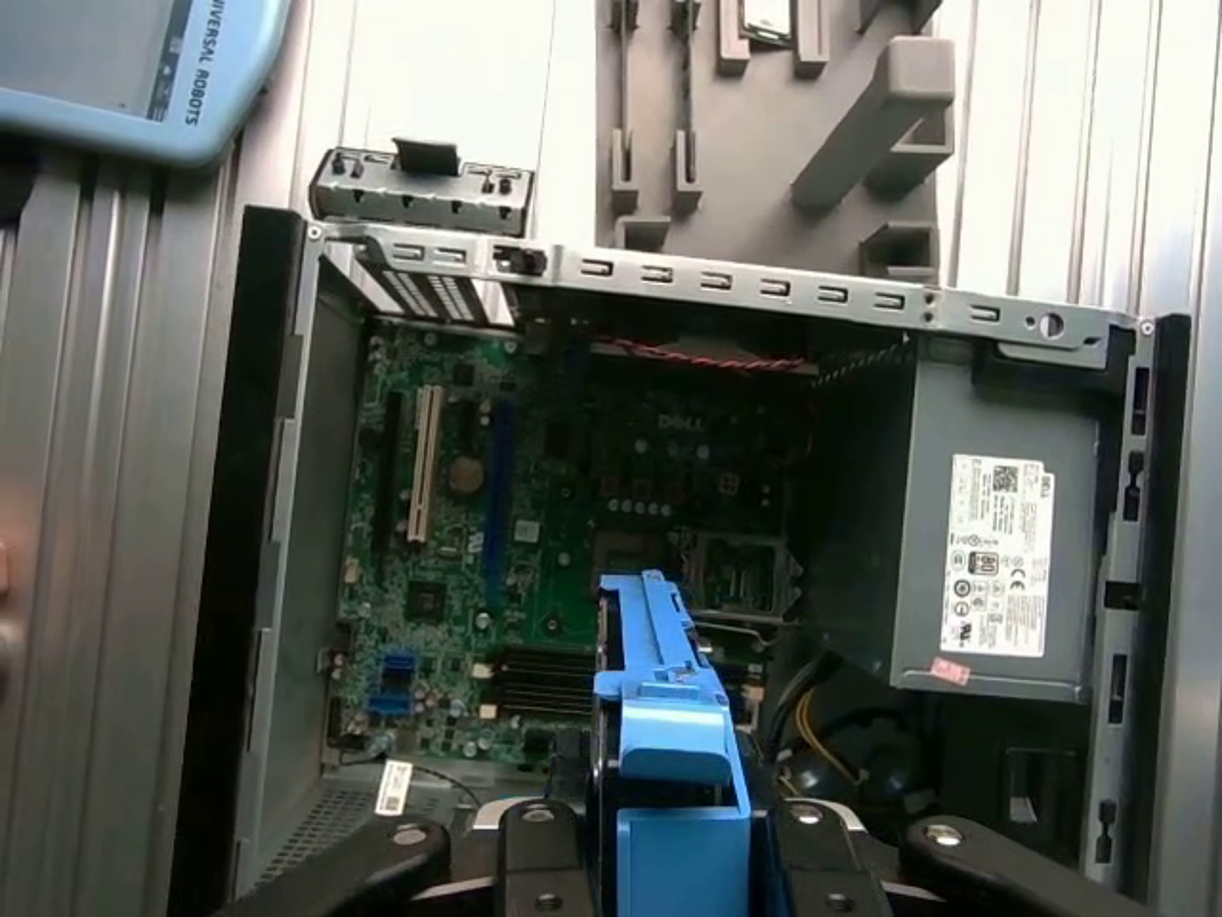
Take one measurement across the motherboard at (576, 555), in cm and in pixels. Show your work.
Physical span ≈ 24.7 cm
Edges: (349, 532), (795, 578)
Apparent span = √((795 - 349)² + (578 - 532)²) = 448 px
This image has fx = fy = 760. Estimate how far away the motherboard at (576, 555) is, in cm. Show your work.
Depth = focal length · physical span / apparent span = 760 · 24.7 / 448 = 41.9 cm
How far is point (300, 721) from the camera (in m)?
0.382
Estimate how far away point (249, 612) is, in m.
0.264
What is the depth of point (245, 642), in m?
0.263
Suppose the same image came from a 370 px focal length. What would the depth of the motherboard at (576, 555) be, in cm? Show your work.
Depth = focal length · physical span / apparent span = 370 · 24.7 / 448 = 20.4 cm
